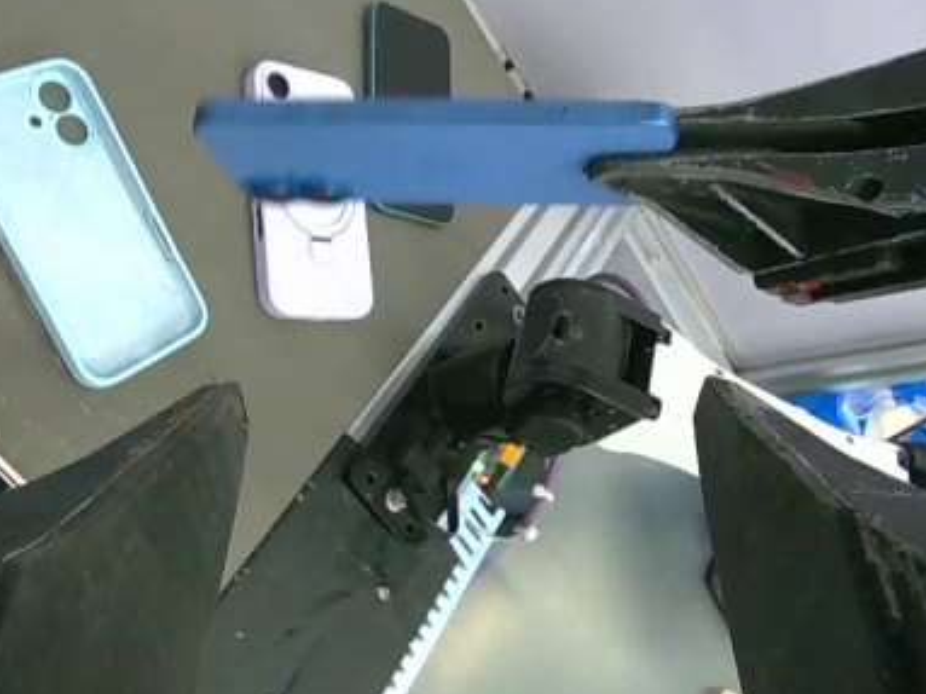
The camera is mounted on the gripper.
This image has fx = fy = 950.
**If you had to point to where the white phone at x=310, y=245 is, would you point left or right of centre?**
Left

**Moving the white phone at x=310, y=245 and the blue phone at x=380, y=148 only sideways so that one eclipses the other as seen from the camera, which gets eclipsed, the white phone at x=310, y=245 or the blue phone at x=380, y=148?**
The white phone

